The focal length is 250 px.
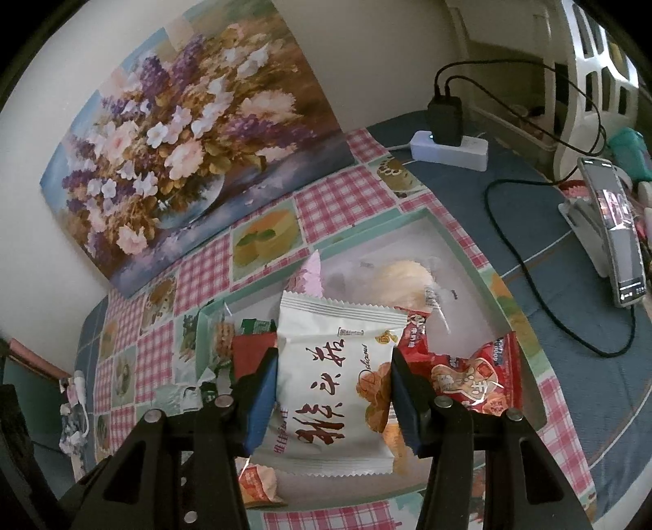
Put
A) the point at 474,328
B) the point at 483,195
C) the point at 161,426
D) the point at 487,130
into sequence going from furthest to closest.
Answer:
1. the point at 487,130
2. the point at 483,195
3. the point at 474,328
4. the point at 161,426

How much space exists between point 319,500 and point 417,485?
84 mm

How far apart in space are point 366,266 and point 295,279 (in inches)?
3.03

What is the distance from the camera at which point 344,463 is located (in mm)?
89

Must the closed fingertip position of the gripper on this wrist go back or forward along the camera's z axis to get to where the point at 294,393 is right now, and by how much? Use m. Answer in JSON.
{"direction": "back", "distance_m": 0.030}

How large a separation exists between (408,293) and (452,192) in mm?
180

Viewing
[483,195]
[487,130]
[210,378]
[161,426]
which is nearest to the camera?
[161,426]

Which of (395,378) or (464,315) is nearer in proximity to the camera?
(395,378)

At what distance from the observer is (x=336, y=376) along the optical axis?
10.1cm

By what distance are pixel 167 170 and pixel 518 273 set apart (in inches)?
19.72

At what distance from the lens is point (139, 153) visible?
0.283 metres

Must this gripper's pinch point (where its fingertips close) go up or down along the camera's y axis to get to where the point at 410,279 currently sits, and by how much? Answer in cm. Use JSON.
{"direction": "up", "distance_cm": 4.2}

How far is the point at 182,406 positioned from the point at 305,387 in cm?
26.4

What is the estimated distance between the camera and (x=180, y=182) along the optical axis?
0.336 m

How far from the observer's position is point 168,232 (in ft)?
1.267

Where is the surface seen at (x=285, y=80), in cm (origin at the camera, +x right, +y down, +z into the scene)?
(-6.4, -29.8, 26.7)

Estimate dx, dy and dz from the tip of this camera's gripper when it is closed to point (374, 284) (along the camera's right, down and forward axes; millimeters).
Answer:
(35, -39, 73)

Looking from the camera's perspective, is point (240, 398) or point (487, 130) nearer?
point (240, 398)

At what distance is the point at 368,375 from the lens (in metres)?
0.100

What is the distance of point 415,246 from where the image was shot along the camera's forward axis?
0.243 metres

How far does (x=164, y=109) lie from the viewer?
25.0 cm

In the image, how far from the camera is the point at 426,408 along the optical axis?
72mm

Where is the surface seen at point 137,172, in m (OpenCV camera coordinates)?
(-0.330, -0.197, 0.302)

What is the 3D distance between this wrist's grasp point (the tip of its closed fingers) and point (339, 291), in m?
0.131

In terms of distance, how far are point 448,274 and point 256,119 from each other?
33.4 cm

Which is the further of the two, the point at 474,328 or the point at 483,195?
the point at 483,195

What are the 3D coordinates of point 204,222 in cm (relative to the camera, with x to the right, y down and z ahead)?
(-22.0, -11.4, 39.0)
